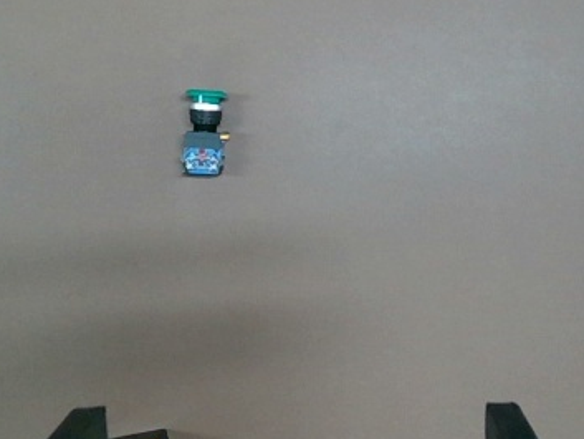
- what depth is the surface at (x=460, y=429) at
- approximately 638 millimetres
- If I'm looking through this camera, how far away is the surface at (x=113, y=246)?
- approximately 629 millimetres
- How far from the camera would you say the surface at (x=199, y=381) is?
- approximately 641 millimetres
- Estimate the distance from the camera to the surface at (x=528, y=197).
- approximately 611 millimetres
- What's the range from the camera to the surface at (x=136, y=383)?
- approximately 643 millimetres
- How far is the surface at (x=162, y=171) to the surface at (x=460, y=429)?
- approximately 388 millimetres
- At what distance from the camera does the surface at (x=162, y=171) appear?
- approximately 620 millimetres
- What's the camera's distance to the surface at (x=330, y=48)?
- approximately 602 millimetres
